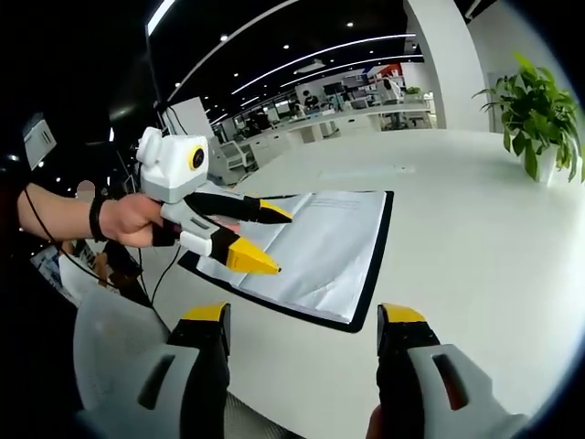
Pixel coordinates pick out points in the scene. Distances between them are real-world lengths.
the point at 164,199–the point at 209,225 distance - 2.3 inches
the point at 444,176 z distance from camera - 14.7 inches
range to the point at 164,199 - 6.3 inches
